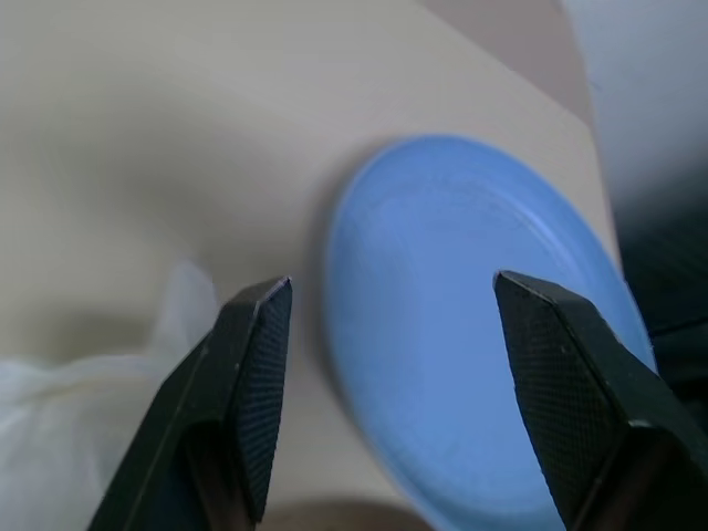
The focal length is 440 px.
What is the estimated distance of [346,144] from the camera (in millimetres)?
230

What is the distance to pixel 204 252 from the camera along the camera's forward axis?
162mm

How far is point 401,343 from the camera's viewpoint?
0.607ft

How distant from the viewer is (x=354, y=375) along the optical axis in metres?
0.169

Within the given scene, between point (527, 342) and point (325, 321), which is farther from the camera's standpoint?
point (325, 321)

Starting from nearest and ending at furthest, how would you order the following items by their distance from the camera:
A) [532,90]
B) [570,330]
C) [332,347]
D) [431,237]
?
[570,330]
[332,347]
[431,237]
[532,90]

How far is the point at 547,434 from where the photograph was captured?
77 millimetres

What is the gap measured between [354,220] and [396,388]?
0.074 metres

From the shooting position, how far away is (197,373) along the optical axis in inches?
2.59

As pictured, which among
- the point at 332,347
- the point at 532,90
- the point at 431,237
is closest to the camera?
the point at 332,347

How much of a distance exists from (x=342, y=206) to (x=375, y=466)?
0.352 ft

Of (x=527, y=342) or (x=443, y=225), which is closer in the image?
(x=527, y=342)

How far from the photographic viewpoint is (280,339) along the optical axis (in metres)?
0.088

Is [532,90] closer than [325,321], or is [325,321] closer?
[325,321]

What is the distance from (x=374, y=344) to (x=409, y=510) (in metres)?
0.061

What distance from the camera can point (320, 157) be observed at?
0.216 meters

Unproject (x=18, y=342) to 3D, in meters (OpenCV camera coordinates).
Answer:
(-0.093, 0.022, 0.122)

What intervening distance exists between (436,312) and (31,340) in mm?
154

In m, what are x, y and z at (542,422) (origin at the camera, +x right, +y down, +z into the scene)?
(0.035, 0.028, 0.078)

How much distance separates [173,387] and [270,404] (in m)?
0.020

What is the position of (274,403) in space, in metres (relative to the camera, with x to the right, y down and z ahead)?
(-0.014, 0.026, 0.081)

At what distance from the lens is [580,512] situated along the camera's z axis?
68 mm

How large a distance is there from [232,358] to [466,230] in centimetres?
19.7
